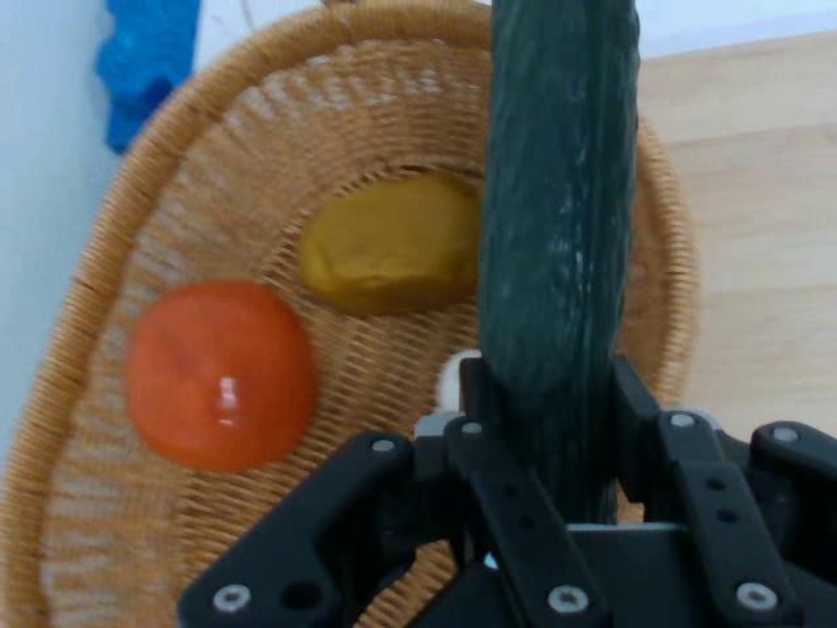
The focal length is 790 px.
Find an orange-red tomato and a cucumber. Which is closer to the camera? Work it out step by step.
Orange-red tomato: pixel (221, 373), depth ≈ 33.0 cm
Cucumber: pixel (556, 249), depth ≈ 17.2 cm
Compare the depths: 17.2 < 33.0
Closer to the camera: cucumber
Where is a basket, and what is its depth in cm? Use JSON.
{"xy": [143, 198], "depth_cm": 36.7}
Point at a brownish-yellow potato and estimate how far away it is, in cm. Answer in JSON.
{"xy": [391, 244], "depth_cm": 32.4}
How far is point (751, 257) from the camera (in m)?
0.35
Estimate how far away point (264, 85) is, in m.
0.37
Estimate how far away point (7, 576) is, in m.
0.34
